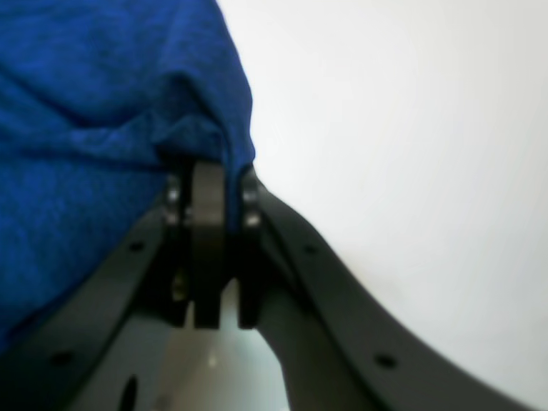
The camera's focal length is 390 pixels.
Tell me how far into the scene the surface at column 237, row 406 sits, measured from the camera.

20.4cm

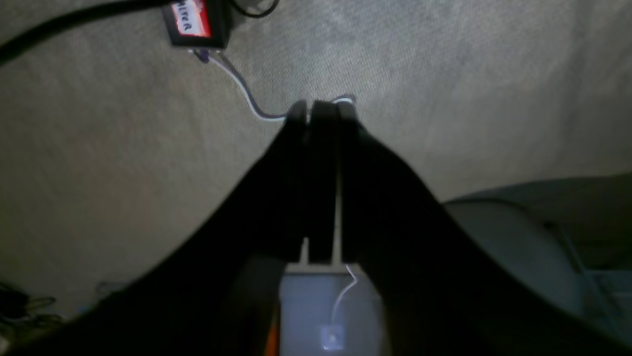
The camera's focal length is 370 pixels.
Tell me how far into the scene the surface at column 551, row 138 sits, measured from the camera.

66.8cm

